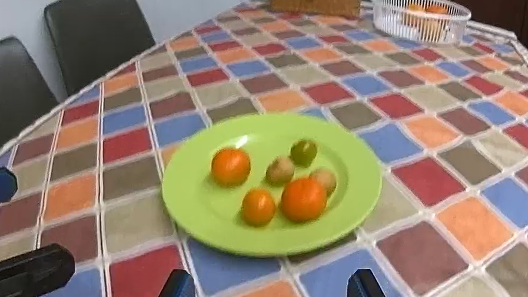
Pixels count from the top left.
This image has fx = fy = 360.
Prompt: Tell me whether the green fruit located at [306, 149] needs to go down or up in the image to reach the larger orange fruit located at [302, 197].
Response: down

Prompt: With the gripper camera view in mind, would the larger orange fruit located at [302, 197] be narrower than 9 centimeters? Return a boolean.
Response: True

